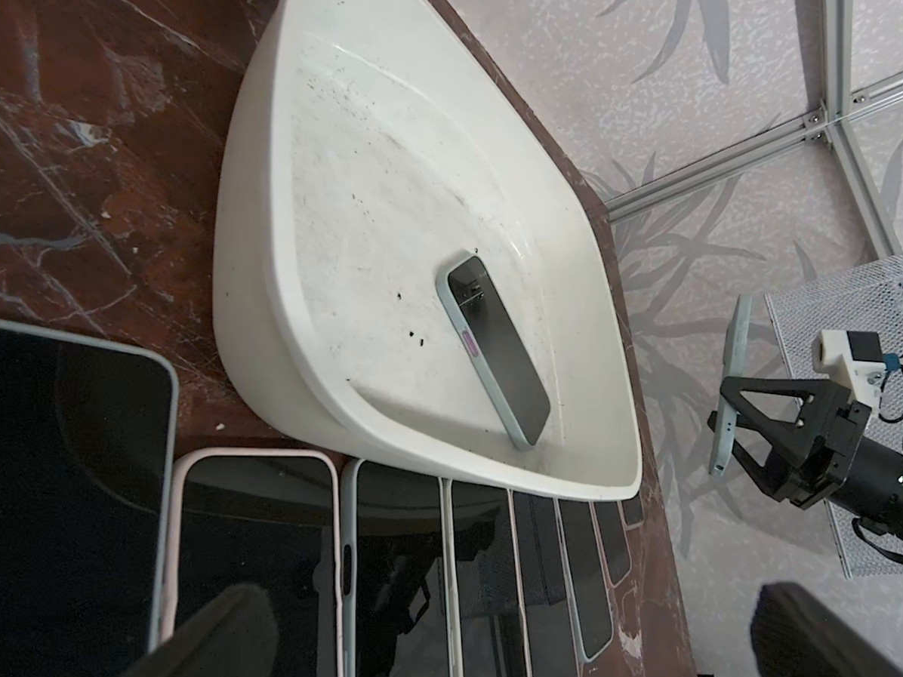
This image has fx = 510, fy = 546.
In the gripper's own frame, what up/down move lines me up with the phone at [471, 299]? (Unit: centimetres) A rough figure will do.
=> 7 cm down
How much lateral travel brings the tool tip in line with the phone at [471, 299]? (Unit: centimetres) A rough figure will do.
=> 3 cm left
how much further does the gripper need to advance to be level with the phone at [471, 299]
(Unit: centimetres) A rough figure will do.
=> 30 cm
